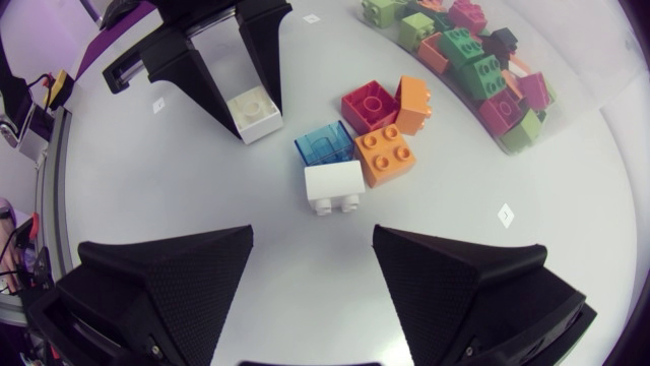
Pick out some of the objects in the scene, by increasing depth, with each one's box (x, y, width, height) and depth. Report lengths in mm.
- pink toy brick: [448, 0, 40, 35]; 110 mm
- green toy brick: [461, 55, 46, 45]; 134 mm
- green toy brick: [430, 11, 25, 22]; 134 mm
- green toy brick: [438, 28, 46, 41]; 136 mm
- pink toy brick: [479, 89, 44, 48]; 138 mm
- orange toy brick: [354, 125, 61, 63]; 143 mm
- orange toy brick: [395, 76, 37, 59]; 143 mm
- translucent blue toy brick: [295, 121, 59, 45]; 146 mm
- red toy brick: [341, 80, 58, 55]; 163 mm
- green toy brick: [397, 13, 37, 39]; 164 mm
- orange toy brick: [417, 33, 32, 41]; 172 mm
- green toy brick: [362, 0, 33, 28]; 185 mm

